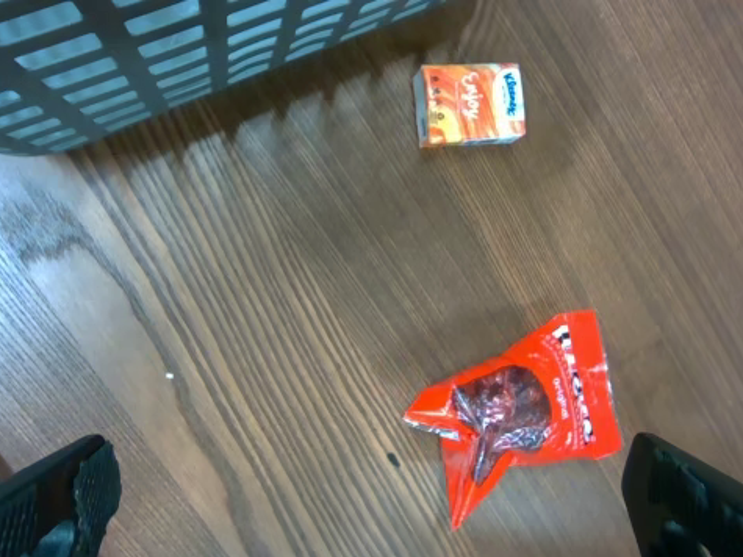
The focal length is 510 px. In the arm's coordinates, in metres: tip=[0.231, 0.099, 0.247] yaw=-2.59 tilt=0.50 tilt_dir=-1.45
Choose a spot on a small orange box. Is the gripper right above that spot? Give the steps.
Small orange box: at (470, 94)
Going straight down, the gripper lands at: (285, 331)
Error right in the image ≈ 0.121 m
Error up in the image ≈ 0.163 m
Image right, in the arm's axes = (cos(yaw), sin(yaw)) = (cos(-2.59), sin(-2.59)) = (-0.852, -0.524)
Image up, in the arm's axes = (-sin(yaw), cos(yaw)) = (0.524, -0.852)
Move = error right × image right + error up × image up = 0.121 × (-0.852, -0.524) + 0.163 × (0.524, -0.852) = (-0.018, -0.202) m
New position = tip + move = (0.231, 0.099) + (-0.018, -0.202) = (0.213, -0.103) m
Distance to move = √((-0.018)² + (-0.202)²) = 0.203 m
Lined up (within 0.02 m)? 0.203 ≥ 0.02, so no
